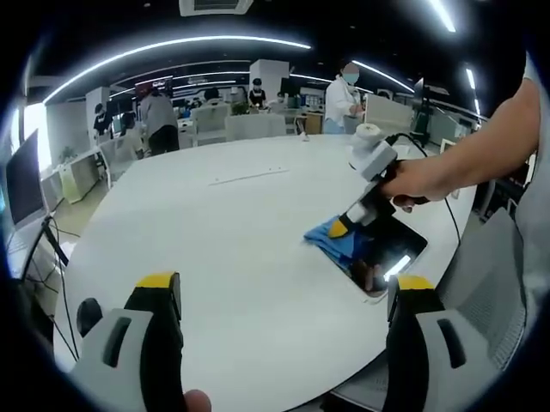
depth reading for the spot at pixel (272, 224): 44.4 cm
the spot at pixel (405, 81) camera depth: 340.1 cm
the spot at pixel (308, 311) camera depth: 24.0 cm
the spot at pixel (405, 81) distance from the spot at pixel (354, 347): 609.9 cm
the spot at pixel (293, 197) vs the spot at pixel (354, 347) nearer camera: the spot at pixel (354, 347)
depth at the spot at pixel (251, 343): 19.3 cm
